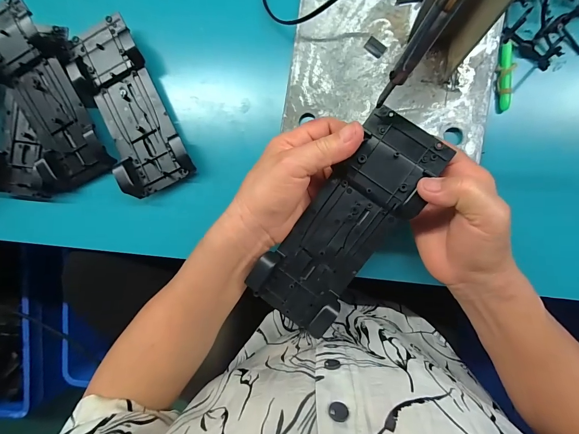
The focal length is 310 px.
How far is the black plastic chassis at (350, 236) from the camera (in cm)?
25.7
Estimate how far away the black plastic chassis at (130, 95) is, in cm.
33.4
